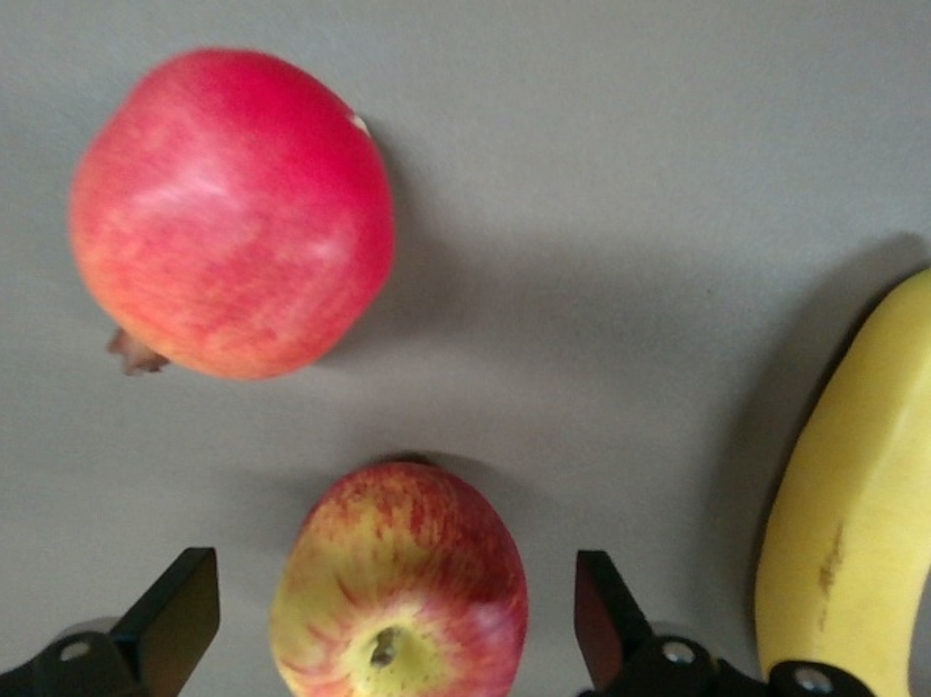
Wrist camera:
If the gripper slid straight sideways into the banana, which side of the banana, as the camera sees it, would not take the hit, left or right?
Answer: right
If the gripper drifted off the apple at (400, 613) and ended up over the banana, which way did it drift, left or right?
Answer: right
